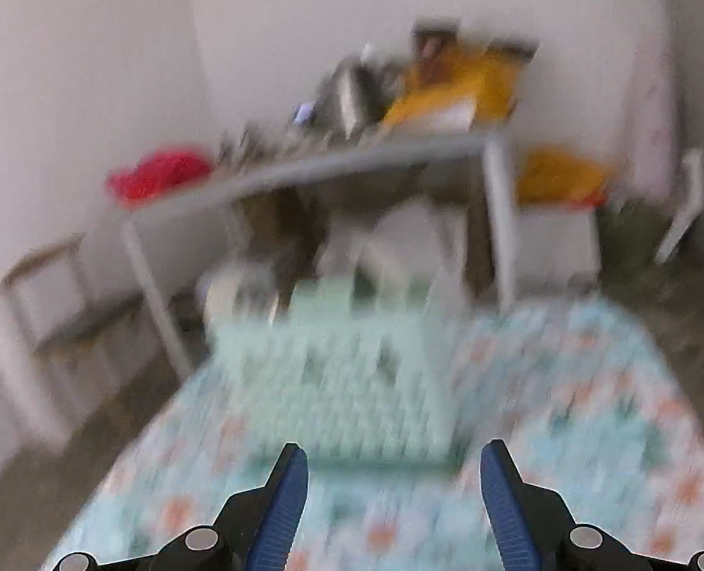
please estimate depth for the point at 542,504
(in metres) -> 0.079m.
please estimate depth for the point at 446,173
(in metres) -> 1.836m.
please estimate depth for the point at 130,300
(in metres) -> 1.453m.
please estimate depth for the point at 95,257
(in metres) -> 1.674m.
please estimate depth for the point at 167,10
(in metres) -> 2.048m.
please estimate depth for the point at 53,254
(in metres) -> 1.437m.
